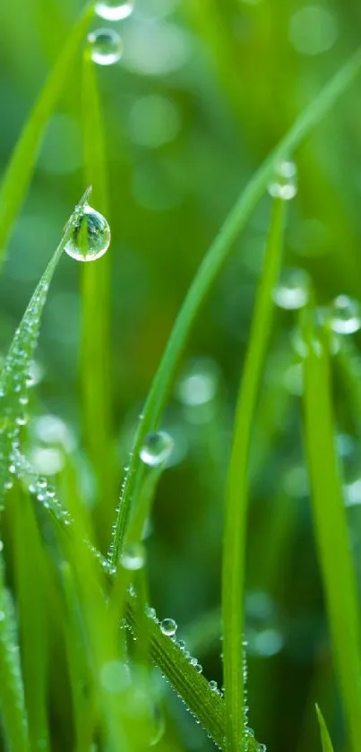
Input: distance the grass blade at x=98, y=308 and the tiny water bead at x=89, y=236
Measure in millimetres.
Output: 10
Input: How far back from the lens is the tiny water bead at x=89, y=236? Measure in millimetres.
Output: 83
Input: What's the range from the camera to the grass blade at x=98, y=308? Measure in millimetres.
Output: 92
Input: How far is the spot at pixel x=105, y=479 to the spot at pixel x=15, y=177? Measure in millimetres.
Output: 23
Input: What's the spatial distance between the spot at pixel x=0, y=473 and the spot at pixel x=96, y=235? Measure in millimetres.
Output: 15
Input: How far from the camera would you say the spot at pixel x=15, y=177 is? Measure in millimetres.
Output: 87
Input: delta depth the spot at pixel x=105, y=479 vs the spot at pixel x=0, y=473? Measure in millimetres.
Output: 23
